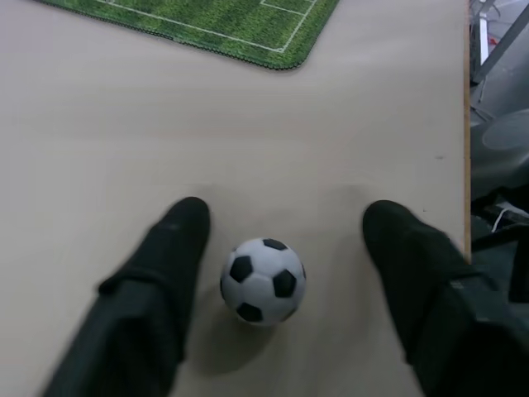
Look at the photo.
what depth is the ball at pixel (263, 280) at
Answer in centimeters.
8.2 cm
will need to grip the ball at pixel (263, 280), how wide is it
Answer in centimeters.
2.3 cm
